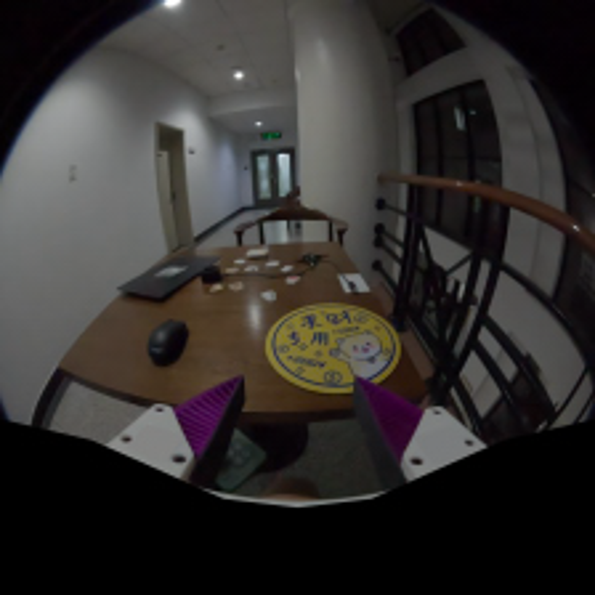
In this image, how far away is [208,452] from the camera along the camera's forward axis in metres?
0.077

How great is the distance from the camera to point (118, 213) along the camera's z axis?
1.670 meters

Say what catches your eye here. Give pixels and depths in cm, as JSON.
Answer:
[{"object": "railing", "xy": [474, 253], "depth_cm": 60.2}, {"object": "round brown wooden table", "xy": [120, 357], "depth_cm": 32.3}, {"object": "round yellow mouse mat", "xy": [330, 343], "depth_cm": 36.3}, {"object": "black computer mouse", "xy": [168, 343], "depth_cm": 32.7}, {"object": "wooden chair", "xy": [290, 213], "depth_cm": 148.7}, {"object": "dark laptop", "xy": [163, 280], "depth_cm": 59.0}]

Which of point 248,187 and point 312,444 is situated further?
point 248,187

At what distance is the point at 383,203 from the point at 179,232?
3461mm

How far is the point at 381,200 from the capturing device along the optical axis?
60.21 inches

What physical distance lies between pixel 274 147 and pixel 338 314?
735.2 cm

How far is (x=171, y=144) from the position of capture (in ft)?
9.092

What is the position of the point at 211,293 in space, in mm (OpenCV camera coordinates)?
(-210, -8, 537)

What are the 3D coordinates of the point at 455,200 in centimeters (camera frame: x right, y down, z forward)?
(335.0, -204.4, 376.6)

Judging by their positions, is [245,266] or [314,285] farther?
[245,266]

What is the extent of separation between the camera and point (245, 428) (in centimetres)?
94.2

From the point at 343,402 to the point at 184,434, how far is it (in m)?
0.226

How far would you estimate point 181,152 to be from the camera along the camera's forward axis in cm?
288.6

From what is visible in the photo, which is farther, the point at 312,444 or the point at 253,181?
the point at 253,181

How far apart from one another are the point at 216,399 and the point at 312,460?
943 millimetres

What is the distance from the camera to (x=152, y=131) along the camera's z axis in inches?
72.07

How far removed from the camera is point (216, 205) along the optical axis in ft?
16.125
